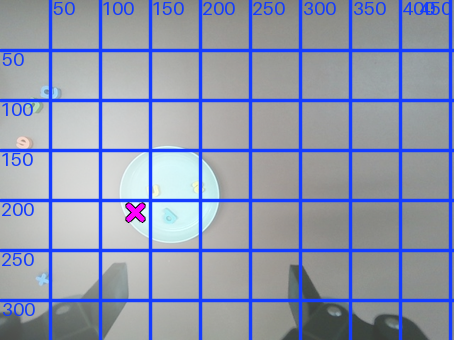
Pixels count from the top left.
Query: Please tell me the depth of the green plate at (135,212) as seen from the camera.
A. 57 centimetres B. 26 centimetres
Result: A.
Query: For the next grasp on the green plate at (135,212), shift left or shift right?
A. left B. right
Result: A.
